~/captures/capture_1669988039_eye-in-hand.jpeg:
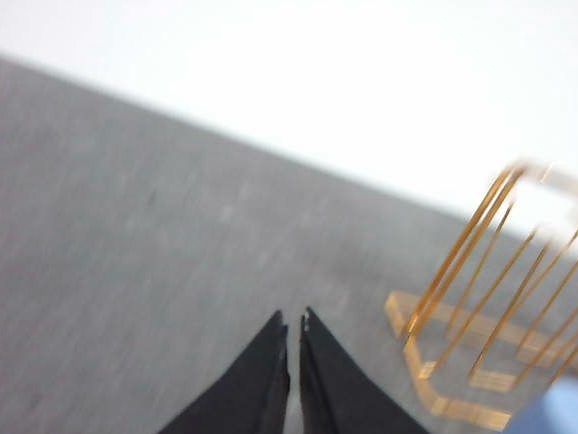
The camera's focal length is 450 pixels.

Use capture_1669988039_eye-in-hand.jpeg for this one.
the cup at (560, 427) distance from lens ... 7.7 inches
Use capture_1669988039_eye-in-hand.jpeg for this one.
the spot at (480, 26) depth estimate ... 25.7 inches
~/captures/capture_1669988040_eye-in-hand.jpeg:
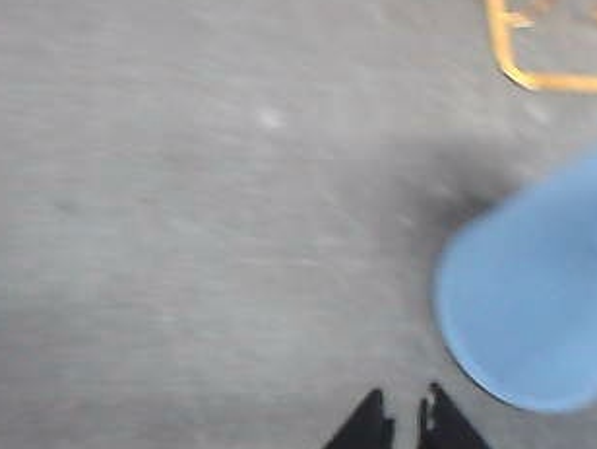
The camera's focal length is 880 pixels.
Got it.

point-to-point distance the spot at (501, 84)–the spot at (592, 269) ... 6.1 inches
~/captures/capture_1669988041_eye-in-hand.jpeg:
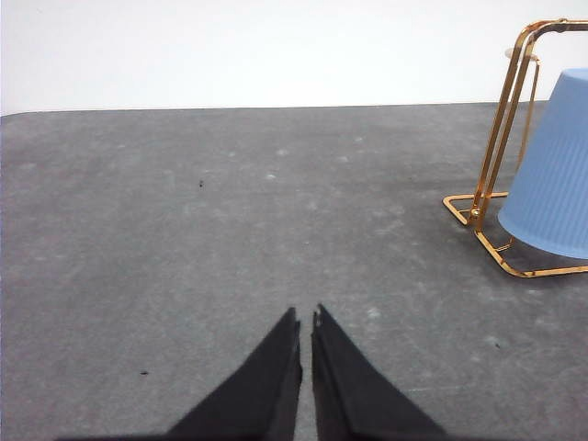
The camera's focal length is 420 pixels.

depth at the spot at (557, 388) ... 9.5 inches
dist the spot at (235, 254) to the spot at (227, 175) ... 6.3 inches
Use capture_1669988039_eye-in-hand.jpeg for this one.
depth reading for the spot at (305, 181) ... 23.8 inches
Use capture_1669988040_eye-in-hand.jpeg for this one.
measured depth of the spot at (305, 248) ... 13.4 inches
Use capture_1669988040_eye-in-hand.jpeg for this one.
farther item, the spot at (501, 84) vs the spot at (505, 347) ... the spot at (501, 84)
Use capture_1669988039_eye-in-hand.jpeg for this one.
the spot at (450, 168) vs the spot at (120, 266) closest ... the spot at (120, 266)
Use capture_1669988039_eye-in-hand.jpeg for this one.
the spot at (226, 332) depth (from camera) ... 12.2 inches
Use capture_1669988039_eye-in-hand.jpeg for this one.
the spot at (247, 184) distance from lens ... 20.9 inches
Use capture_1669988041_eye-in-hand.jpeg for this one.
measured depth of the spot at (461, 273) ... 13.0 inches
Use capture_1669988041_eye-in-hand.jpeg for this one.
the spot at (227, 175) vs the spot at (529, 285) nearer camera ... the spot at (529, 285)
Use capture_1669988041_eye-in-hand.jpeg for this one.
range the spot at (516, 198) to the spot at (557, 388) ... 5.0 inches
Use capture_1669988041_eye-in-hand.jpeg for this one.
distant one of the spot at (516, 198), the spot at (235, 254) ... the spot at (235, 254)
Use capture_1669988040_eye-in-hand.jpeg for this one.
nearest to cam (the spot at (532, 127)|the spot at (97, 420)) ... the spot at (97, 420)
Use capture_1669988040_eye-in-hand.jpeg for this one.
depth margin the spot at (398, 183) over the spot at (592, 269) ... 4.0 inches
